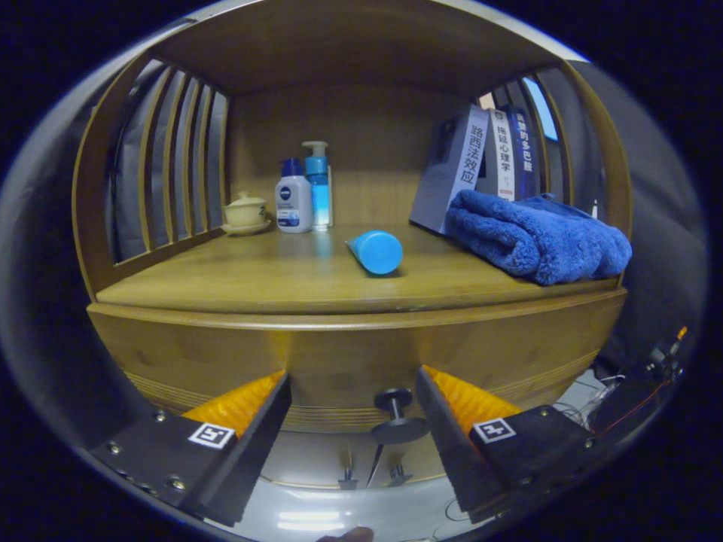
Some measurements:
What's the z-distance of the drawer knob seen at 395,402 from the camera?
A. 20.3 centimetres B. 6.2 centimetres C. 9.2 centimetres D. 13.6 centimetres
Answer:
D
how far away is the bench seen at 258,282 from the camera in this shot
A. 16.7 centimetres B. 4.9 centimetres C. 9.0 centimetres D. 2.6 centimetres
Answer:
A
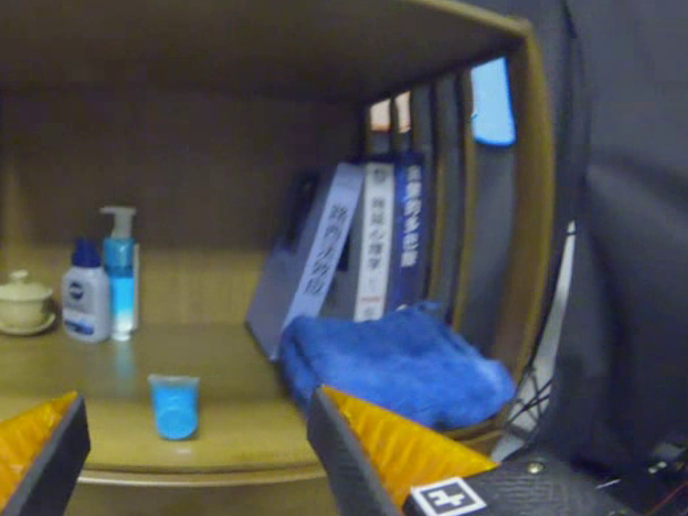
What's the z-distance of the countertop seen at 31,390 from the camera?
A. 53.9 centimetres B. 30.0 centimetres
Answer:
B
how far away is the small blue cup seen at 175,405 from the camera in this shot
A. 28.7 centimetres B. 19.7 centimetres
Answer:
A
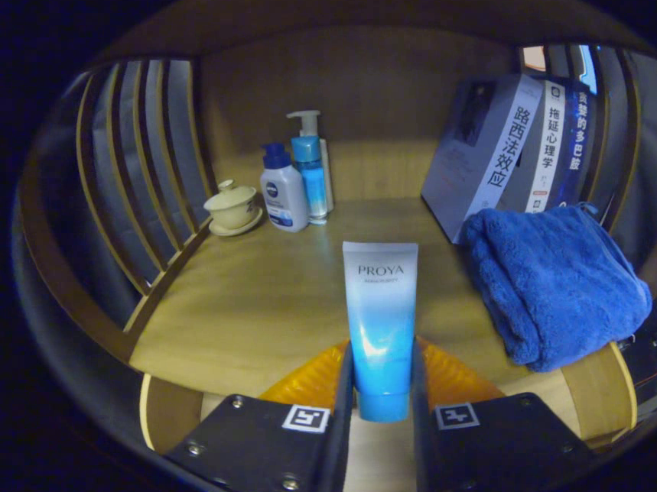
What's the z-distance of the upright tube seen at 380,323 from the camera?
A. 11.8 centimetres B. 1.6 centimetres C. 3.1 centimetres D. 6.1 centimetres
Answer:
A
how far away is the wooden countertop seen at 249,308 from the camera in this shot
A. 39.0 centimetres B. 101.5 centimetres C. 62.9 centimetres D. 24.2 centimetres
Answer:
D
